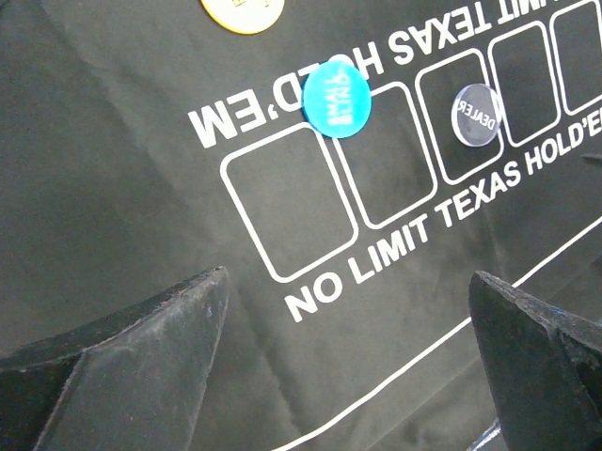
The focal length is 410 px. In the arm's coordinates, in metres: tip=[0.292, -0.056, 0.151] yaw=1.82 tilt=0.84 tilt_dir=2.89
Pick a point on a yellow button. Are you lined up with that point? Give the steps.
Yellow button: at (236, 19)
Going straight down, the gripper lands at: (251, 226)
Offset right in the picture ≈ -0.007 m
Offset up in the picture ≈ 0.124 m
Picture right, in the arm's axes = (cos(yaw), sin(yaw)) = (cos(1.82), sin(1.82)) = (-0.247, 0.969)
Picture up, in the arm's axes = (-sin(yaw), cos(yaw)) = (-0.969, -0.247)
Move = offset right × picture right + offset up × picture up = -0.007 × (-0.247, 0.969) + 0.124 × (-0.969, -0.247) = (-0.118, -0.037) m
New position = tip + move = (0.292, -0.056) + (-0.118, -0.037) = (0.174, -0.093) m
Length of the move = √((-0.118)² + (-0.037)²) = 0.124 m
Lined up (within 0.02 m)? 0.124 ≥ 0.02, so no
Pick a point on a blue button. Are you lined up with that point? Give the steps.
Blue button: at (336, 93)
Going straight down, the gripper lands at: (251, 226)
Offset right in the picture ≈ 0.058 m
Offset up in the picture ≈ 0.087 m
Picture right, in the arm's axes = (cos(yaw), sin(yaw)) = (cos(1.82), sin(1.82)) = (-0.247, 0.969)
Picture up, in the arm's axes = (-sin(yaw), cos(yaw)) = (-0.969, -0.247)
Move = offset right × picture right + offset up × picture up = 0.058 × (-0.247, 0.969) + 0.087 × (-0.969, -0.247) = (-0.099, 0.035) m
New position = tip + move = (0.292, -0.056) + (-0.099, 0.035) = (0.193, -0.021) m
Length of the move = √((-0.099)² + 0.035²) = 0.105 m
Lined up (within 0.02 m)? 0.105 ≥ 0.02, so no
